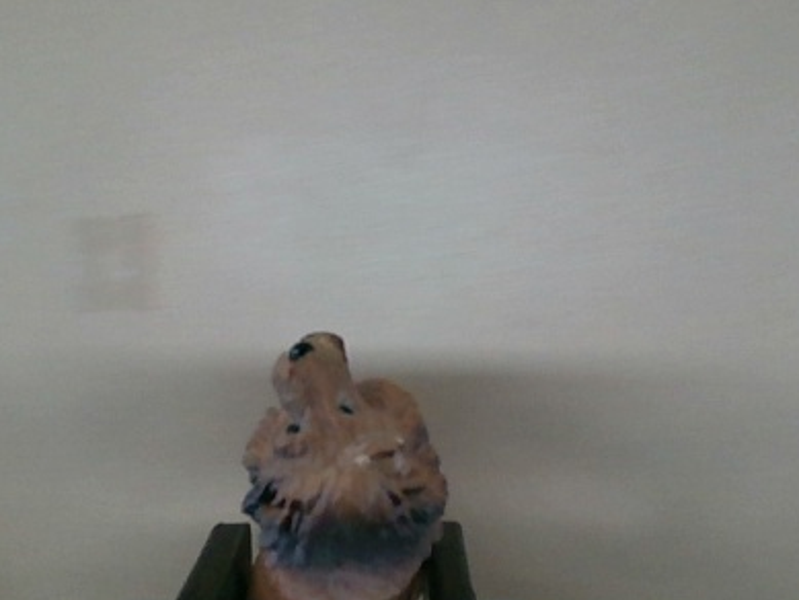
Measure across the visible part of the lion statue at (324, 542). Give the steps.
Physical size ≈ 2.7 cm
Edge pixels: (255, 542), (432, 543)
Apparent size = √((432 − 255)² + (543 − 542)²) = 177 px
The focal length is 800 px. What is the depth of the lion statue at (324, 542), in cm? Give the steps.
Depth = focal length × physical size ÷ apparent size = 800 × 2.7 ÷ 177 = 12.2 cm
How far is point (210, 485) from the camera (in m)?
0.235
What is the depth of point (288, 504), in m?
0.118
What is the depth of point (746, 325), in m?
0.231
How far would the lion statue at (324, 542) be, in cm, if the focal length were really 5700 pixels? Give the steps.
Depth = focal length × physical size ÷ apparent size = 5700 × 2.7 ÷ 177 = 86.9 cm
